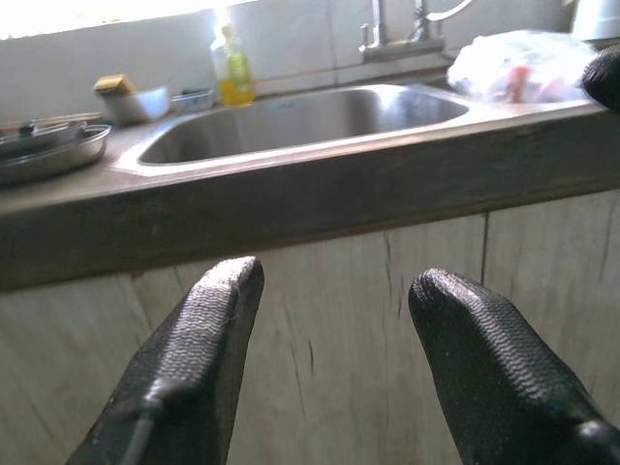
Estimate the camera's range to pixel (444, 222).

414 mm

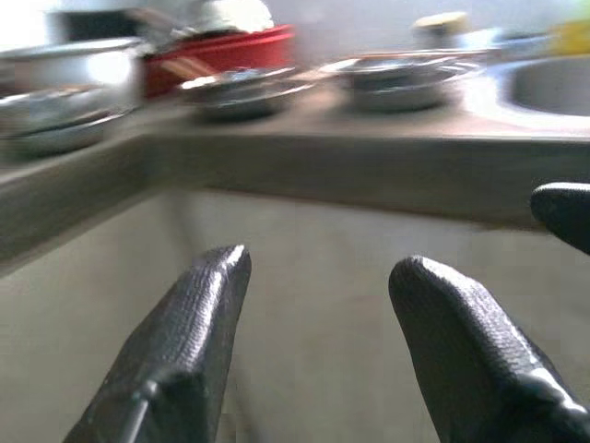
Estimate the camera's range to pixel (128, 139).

513 mm

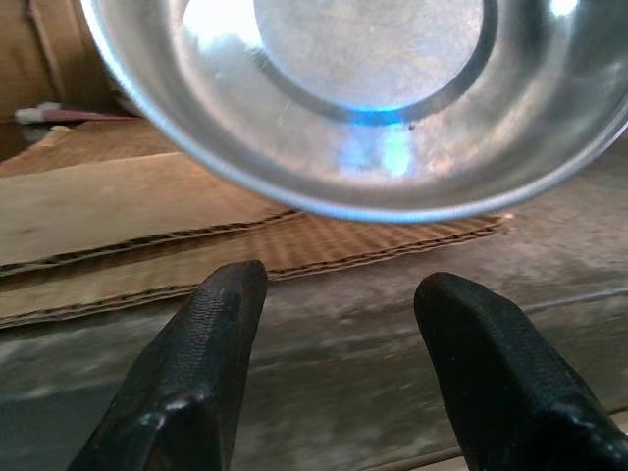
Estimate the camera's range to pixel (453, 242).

171 mm

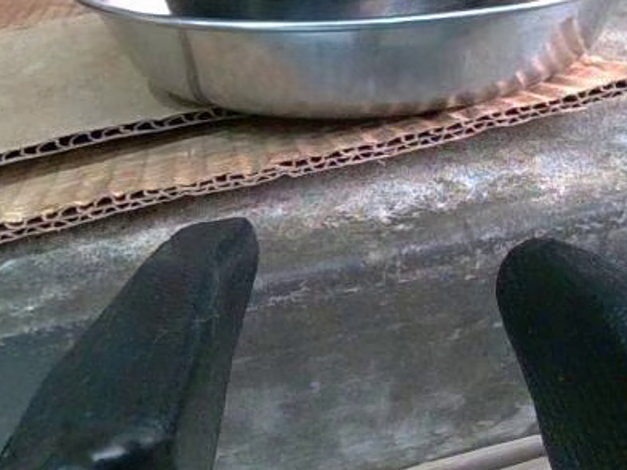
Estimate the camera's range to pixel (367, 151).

165 mm

